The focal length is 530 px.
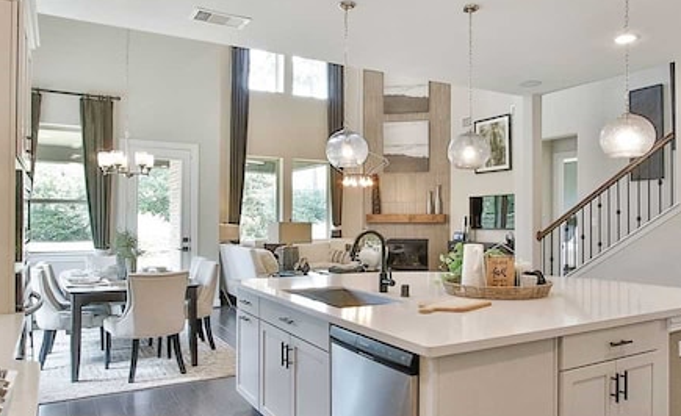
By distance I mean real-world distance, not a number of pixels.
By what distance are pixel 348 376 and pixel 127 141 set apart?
617 cm

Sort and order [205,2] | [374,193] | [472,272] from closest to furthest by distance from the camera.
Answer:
[472,272] → [205,2] → [374,193]

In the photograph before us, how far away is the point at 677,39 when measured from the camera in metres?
4.15

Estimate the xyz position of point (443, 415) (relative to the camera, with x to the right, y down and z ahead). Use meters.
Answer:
(0.36, 0.73, 1.84)

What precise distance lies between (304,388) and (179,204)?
5693 millimetres

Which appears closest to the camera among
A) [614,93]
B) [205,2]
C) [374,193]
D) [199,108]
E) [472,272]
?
[472,272]

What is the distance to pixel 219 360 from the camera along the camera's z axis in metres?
4.84

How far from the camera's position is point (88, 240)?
7336 millimetres

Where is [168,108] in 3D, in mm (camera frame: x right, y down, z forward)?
(-2446, -1414, 7786)

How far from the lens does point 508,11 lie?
3689mm

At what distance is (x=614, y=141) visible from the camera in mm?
3248

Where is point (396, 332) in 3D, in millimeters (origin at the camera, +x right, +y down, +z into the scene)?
(213, 467, 1982)

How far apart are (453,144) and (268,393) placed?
2.16 meters

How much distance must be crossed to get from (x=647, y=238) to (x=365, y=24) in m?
3.50

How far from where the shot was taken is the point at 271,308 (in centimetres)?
307

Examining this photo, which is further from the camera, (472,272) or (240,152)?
(240,152)

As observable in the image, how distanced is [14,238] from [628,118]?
3404mm

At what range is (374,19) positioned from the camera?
3.90 m

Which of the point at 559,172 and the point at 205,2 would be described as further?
the point at 559,172

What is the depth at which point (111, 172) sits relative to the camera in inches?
262

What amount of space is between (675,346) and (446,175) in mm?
7137

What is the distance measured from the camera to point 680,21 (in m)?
3.78
